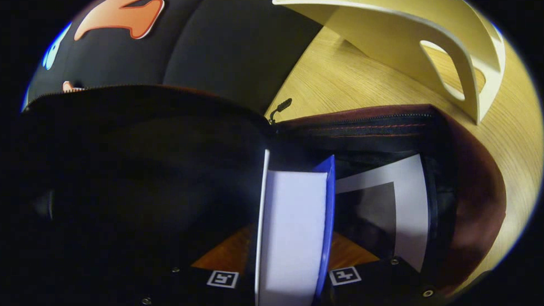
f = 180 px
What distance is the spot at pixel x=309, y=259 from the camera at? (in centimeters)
Around 7.1 cm
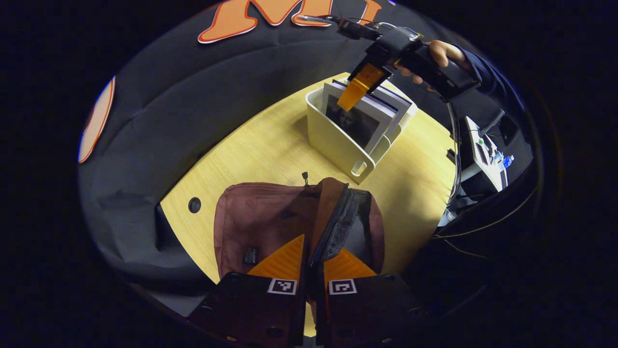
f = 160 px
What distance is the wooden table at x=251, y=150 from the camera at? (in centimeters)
Around 45.7 cm
